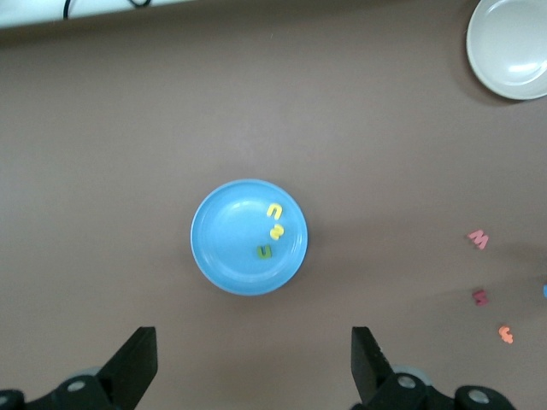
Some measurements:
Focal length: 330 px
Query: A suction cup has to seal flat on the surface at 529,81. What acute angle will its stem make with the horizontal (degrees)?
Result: About 81°.
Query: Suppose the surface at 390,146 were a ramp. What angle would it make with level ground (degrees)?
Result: About 0°.
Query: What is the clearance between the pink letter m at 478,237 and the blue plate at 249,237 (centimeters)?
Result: About 29 centimetres.
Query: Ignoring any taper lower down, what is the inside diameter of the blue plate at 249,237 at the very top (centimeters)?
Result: About 19 centimetres.
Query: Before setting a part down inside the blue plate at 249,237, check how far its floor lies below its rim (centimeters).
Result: About 2 centimetres.
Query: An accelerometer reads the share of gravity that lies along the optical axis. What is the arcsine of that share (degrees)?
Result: About 86°.
